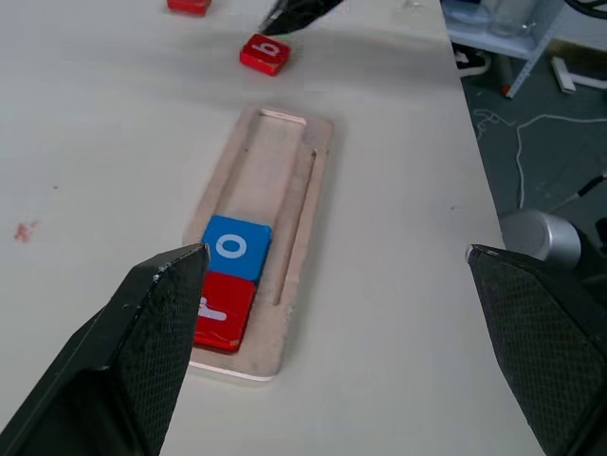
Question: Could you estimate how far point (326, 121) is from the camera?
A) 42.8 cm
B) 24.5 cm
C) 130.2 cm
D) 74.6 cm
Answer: B

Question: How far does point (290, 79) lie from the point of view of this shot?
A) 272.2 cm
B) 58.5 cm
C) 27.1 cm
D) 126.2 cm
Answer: C

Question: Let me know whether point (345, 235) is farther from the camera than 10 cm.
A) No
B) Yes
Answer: B

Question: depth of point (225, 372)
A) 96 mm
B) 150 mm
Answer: B

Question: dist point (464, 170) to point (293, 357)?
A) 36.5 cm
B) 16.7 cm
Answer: B

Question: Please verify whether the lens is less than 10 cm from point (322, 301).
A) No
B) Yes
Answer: A

